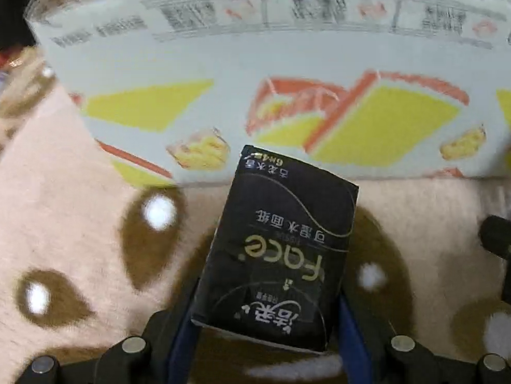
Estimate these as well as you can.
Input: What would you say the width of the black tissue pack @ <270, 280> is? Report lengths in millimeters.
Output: About 44 mm.
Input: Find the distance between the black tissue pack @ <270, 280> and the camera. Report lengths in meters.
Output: About 0.095 m.
